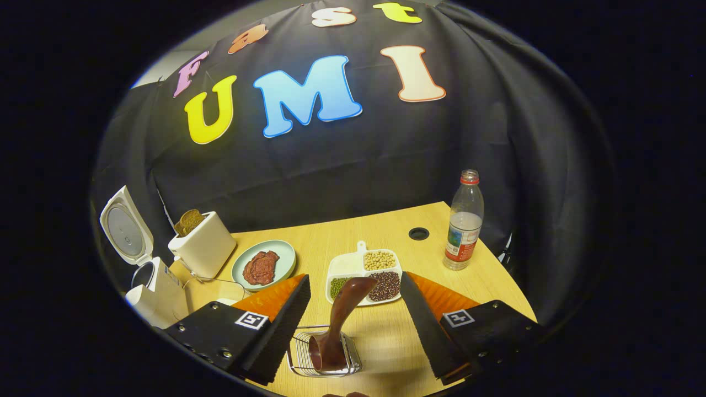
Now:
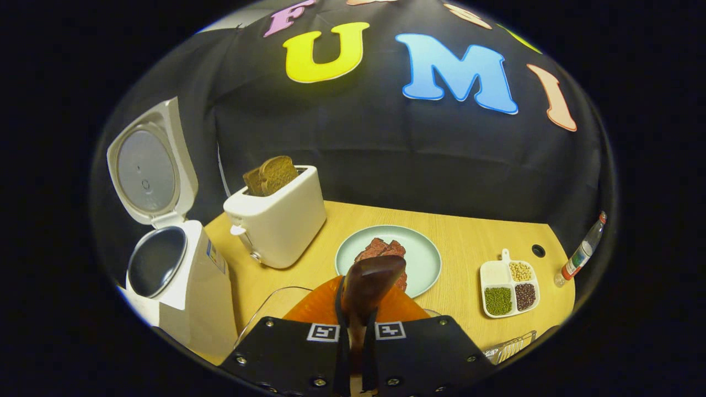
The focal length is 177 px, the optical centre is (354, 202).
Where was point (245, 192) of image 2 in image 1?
[177, 236]
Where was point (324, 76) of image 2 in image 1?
[213, 136]
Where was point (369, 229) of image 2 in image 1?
[256, 246]
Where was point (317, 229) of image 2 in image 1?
[229, 252]
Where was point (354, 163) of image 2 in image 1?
[248, 198]
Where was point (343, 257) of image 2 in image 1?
[239, 268]
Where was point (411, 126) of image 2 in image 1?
[273, 160]
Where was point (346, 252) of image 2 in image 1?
[241, 264]
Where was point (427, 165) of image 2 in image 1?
[294, 186]
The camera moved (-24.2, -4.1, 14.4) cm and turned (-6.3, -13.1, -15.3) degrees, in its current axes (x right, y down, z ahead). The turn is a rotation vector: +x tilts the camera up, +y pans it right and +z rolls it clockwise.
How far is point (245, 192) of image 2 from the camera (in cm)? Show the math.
Match in image 1: (177, 236)
Lens distortion: too large to triangulate
Estimated depth ≈ 30.5 cm
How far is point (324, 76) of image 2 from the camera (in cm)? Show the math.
Match in image 1: (213, 136)
Lens distortion: too large to triangulate
Estimated depth ≈ 40.5 cm
